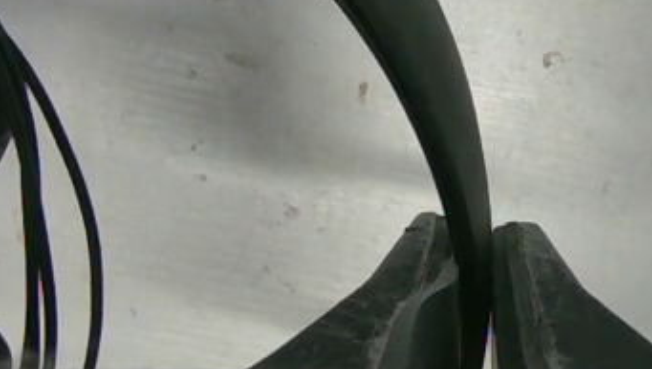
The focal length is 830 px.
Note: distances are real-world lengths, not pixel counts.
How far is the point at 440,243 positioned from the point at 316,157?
0.551ft

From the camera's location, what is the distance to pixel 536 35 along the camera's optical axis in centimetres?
25.0

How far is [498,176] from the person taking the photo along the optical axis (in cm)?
27.0

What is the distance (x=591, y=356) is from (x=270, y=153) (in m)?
0.221

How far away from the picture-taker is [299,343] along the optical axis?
90 mm

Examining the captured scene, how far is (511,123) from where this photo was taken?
262 millimetres

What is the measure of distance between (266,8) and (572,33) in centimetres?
10.0

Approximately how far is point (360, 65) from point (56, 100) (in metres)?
0.113

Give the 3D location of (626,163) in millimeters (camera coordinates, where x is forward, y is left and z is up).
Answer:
(254, -96, 6)

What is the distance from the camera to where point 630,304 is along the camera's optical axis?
270mm

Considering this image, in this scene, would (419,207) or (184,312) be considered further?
(184,312)

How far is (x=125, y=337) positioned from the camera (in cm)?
34.1

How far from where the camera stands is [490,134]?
0.871ft

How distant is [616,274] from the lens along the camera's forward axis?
0.878 feet

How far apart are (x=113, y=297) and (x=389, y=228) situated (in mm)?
114

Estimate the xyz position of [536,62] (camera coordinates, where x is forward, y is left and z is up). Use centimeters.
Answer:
(25.3, -6.6, 3.8)

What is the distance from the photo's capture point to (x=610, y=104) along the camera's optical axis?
24.9 cm

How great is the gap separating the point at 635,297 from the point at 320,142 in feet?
0.389

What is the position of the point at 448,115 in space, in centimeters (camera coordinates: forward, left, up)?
(11.0, -1.7, 0.9)
